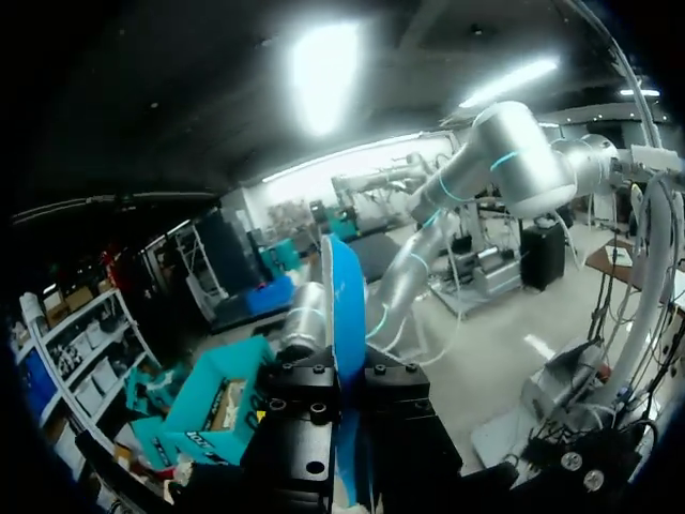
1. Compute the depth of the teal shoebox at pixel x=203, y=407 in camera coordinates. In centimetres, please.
52.7
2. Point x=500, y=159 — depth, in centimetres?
24.2
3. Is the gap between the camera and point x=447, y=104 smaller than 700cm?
Yep.
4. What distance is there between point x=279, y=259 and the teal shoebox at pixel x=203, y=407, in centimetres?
158.0
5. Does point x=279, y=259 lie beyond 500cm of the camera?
Nope.
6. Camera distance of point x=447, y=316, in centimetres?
178.0
